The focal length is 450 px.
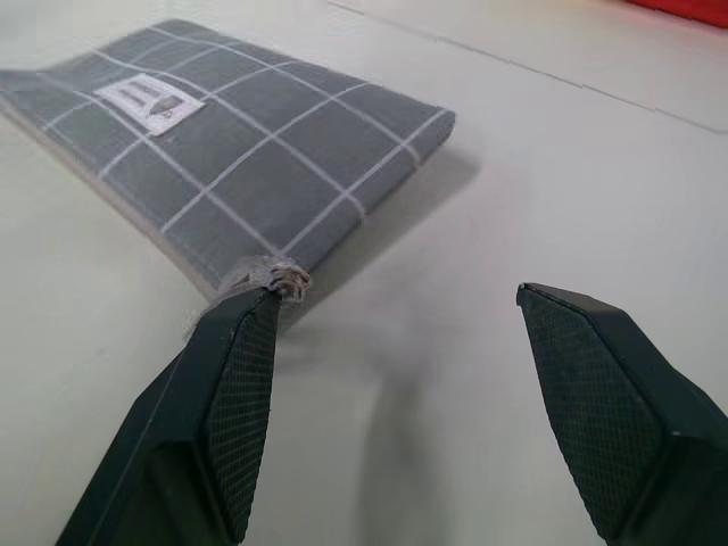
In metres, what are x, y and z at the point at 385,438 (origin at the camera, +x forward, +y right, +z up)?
(0.127, 0.007, -0.047)

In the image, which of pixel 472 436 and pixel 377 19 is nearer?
pixel 472 436

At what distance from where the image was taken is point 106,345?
0.142 metres

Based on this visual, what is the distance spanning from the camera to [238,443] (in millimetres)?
68

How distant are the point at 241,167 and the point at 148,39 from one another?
0.144 m

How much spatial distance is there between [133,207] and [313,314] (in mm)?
77

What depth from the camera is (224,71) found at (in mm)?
216

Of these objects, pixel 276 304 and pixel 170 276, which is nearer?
pixel 276 304

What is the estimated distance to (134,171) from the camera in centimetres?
16.8

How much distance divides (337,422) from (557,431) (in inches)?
2.52

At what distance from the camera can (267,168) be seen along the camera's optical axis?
16.9 centimetres

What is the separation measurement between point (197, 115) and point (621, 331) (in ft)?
0.584

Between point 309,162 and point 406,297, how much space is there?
0.214 feet

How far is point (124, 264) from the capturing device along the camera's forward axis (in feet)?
0.534

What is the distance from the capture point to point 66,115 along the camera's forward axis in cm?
19.5

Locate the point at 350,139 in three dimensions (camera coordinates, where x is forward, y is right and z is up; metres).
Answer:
(0.183, -0.003, 0.054)

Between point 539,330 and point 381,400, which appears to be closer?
point 539,330

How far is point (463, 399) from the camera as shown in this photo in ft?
0.436

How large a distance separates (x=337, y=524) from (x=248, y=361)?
63 mm

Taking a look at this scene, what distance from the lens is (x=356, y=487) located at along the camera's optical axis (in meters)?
0.119

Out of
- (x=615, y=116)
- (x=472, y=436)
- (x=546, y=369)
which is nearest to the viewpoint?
(x=546, y=369)

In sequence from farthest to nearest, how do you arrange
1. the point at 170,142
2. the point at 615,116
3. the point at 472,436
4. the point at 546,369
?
the point at 615,116, the point at 170,142, the point at 472,436, the point at 546,369

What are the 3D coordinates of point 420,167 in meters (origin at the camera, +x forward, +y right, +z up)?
(0.200, 0.027, 0.047)
